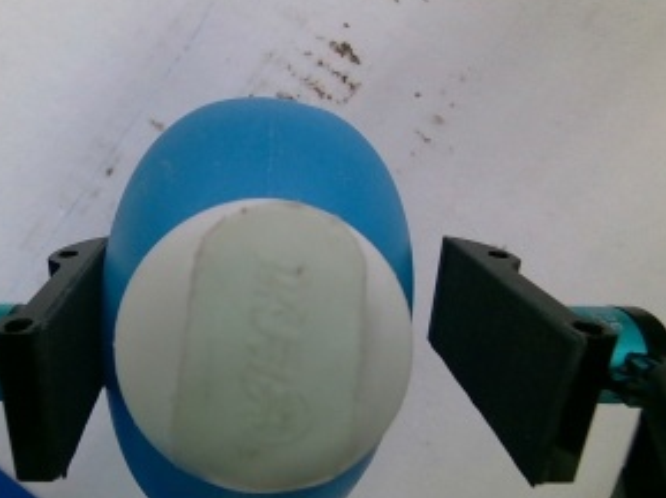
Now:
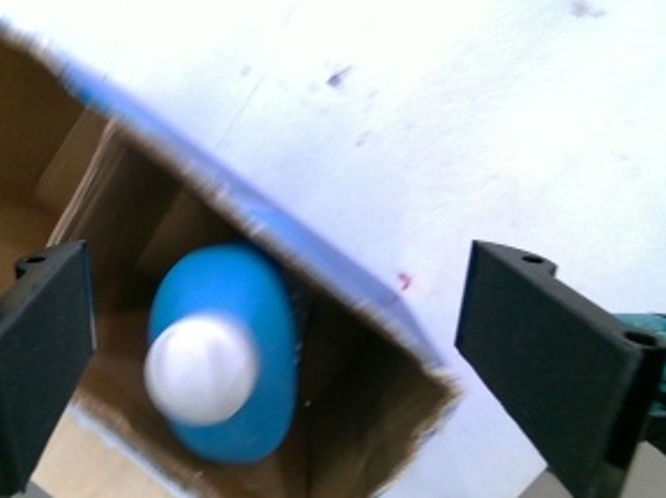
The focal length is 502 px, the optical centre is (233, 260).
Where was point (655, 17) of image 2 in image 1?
hidden
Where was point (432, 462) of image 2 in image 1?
out of view
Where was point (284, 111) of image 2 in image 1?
hidden
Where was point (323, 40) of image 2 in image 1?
hidden
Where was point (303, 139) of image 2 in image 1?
hidden
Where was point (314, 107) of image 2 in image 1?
hidden
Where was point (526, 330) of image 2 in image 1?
on the gripper
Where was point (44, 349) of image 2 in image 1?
on the gripper
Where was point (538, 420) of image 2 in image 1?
on the gripper
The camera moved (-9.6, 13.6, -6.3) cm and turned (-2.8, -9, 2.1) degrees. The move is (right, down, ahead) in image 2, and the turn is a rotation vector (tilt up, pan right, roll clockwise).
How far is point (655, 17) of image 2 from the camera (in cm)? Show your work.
Match in image 1: hidden, so can't triangulate
Depth by eye ≈ 28.3 cm
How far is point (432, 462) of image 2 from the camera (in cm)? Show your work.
Match in image 1: out of view, so can't triangulate
Depth by eye ≈ 33.6 cm
